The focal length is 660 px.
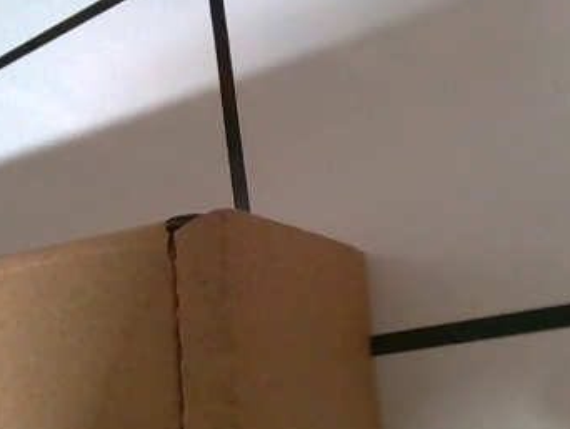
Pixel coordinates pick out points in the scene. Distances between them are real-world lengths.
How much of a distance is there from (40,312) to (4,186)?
102mm

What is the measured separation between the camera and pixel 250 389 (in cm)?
8.7

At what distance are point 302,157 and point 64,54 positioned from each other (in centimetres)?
8.5

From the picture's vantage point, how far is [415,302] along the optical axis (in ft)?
0.41

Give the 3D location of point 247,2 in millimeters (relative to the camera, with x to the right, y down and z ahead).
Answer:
(-9, -48, 154)

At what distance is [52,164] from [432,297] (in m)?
0.11

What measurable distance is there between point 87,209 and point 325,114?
70mm

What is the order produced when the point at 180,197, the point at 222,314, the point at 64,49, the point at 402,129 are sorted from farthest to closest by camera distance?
the point at 64,49 > the point at 180,197 > the point at 402,129 > the point at 222,314

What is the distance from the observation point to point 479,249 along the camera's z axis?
0.391 ft

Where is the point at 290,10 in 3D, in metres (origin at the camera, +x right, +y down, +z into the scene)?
(0.001, -0.044, 0.147)

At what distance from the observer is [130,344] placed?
90 mm

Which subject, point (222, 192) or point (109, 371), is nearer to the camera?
point (109, 371)

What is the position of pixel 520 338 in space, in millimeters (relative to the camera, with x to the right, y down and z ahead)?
(40, 21, 113)

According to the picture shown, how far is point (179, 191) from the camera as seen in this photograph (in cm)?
15.5

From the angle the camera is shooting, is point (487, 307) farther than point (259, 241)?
Yes

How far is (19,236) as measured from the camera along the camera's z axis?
0.18 meters

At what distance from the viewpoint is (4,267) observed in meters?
0.10

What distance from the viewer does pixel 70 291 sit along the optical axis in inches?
3.82

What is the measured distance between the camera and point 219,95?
0.505ft

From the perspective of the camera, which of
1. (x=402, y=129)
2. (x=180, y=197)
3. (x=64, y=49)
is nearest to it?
(x=402, y=129)

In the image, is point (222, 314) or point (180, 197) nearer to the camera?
point (222, 314)

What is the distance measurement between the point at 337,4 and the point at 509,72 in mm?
40

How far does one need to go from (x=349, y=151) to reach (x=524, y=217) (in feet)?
0.12
